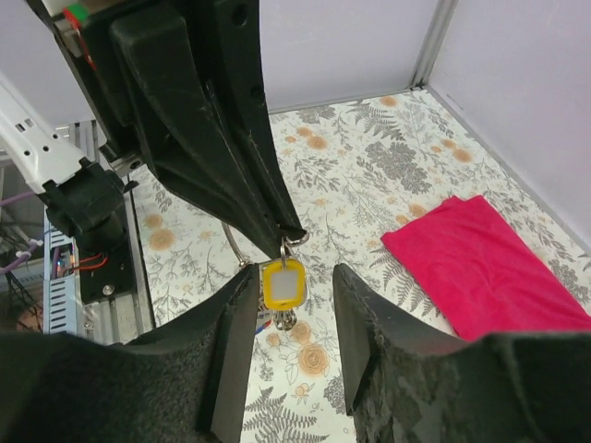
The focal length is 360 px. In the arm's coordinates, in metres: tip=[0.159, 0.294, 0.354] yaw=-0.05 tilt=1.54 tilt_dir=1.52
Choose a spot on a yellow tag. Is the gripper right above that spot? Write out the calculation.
Yellow tag: at (283, 283)
Where the gripper would land: (276, 422)
Gap right in the picture ≈ -0.005 m
Gap up in the picture ≈ 0.014 m
Picture right, in the arm's axes = (cos(yaw), sin(yaw)) = (cos(-0.05), sin(-0.05)) = (0.999, -0.050)
Picture up, in the arm's axes = (-sin(yaw), cos(yaw)) = (0.050, 0.999)
Move = gap right × picture right + gap up × picture up = -0.005 × (0.999, -0.050) + 0.014 × (0.050, 0.999) = (-0.004, 0.014) m
New position = tip + move = (0.159, 0.294) + (-0.004, 0.014) = (0.155, 0.308) m
Distance to move = √((-0.004)² + 0.014²) = 0.015 m
Lined up (within 0.02 m)? 0.015 < 0.02, so yes
